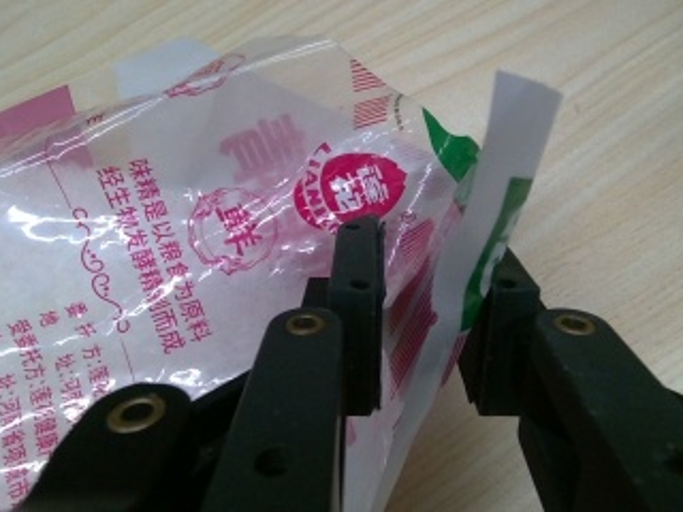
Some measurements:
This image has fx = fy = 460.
The estimated depth of point [161, 280] from the camera is 11.1 centimetres.
The estimated depth of point [306, 28] from the camera is 16.8 centimetres.
The estimated depth of point [611, 357] from the camera is 6.0 centimetres.
The estimated depth of point [681, 116] from the camera is 13.3 centimetres.
The estimated depth of point [632, 201] from the camera is 12.5 centimetres.
The estimated depth of point [643, 41] from the camera is 14.5 centimetres.
